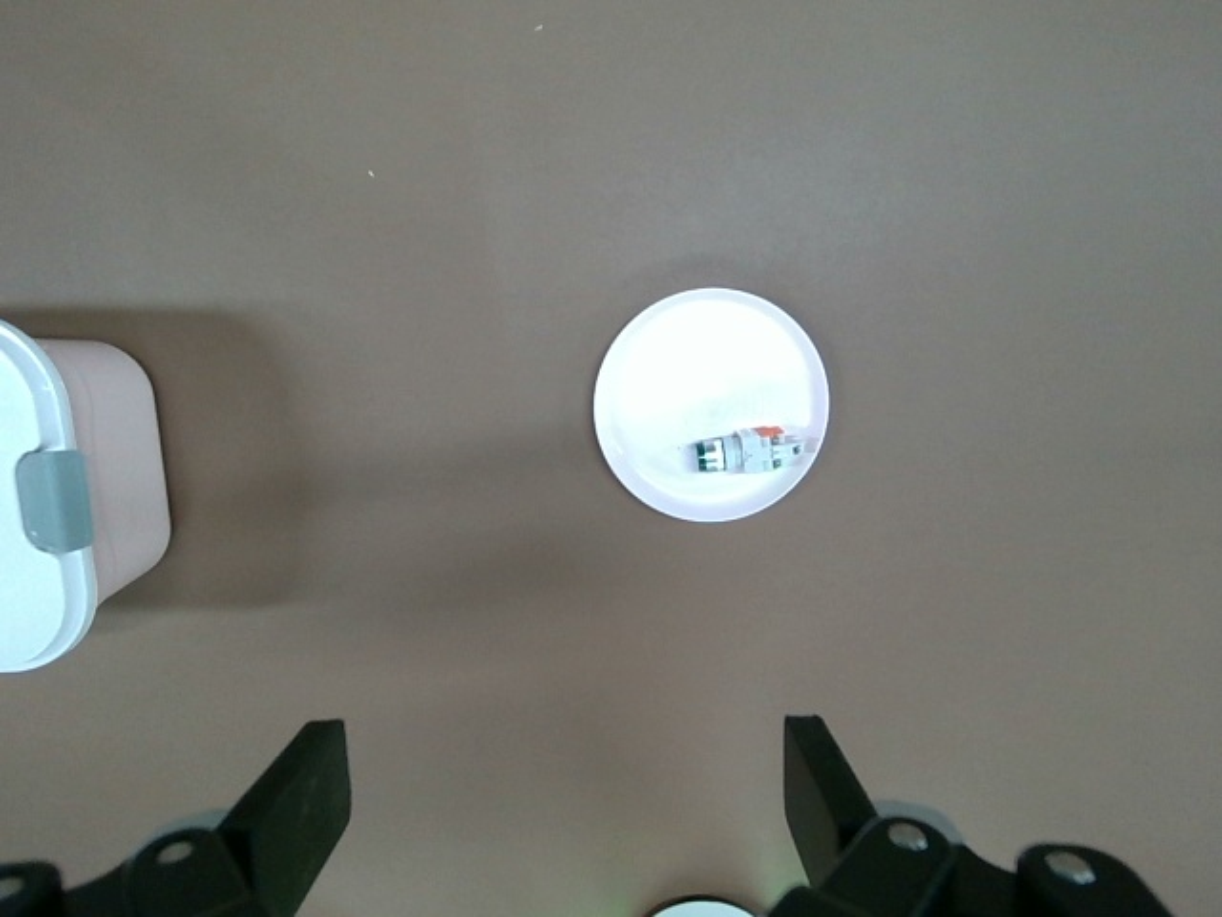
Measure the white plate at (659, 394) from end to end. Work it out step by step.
Real size ~ 18.8 cm
Edges: (592, 405), (829, 405)
Apparent size = 829 - 592 = 237 px
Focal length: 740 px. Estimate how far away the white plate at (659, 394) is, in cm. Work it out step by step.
Distance from the camera = focal length * real size / apparent size = 740 * 18.8 / 237 = 58.7 cm
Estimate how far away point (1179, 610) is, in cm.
62.3
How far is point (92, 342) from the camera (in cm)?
55.8
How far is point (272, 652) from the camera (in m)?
0.646
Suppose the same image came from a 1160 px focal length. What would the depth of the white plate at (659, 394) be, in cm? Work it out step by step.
Distance from the camera = focal length * real size / apparent size = 1160 * 18.8 / 237 = 92.0 cm
